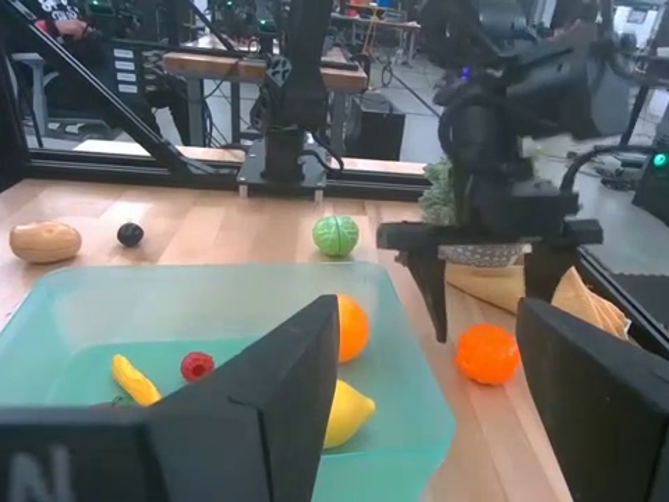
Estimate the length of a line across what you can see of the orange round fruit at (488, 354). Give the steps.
Physical size ≈ 5.0 cm
Edge pixels: (482, 382), (495, 325)
Size in pixels = sqrt((495 - 482)^2 + (382 - 325)^2) = 58 px
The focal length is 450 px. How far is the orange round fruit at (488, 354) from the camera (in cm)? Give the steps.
Depth = focal length * physical size / size in pixels = 450 * 5.0 / 58 = 38.8 cm
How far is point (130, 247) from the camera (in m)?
0.49
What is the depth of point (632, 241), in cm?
276.5
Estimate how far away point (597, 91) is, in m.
0.30
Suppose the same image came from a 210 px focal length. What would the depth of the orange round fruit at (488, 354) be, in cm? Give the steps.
Depth = focal length * physical size / size in pixels = 210 * 5.0 / 58 = 18.1 cm
